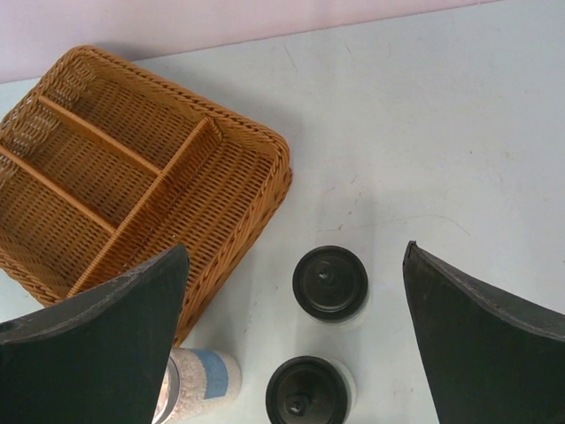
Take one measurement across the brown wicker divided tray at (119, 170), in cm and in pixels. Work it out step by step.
Real size ≈ 29.3 cm
Edge pixels: (38, 299), (188, 91)
Apparent size = √((188 − 38)² + (299 − 91)²) = 256 px
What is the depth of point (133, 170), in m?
0.51
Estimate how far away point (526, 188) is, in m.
0.42
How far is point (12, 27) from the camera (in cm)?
55.6
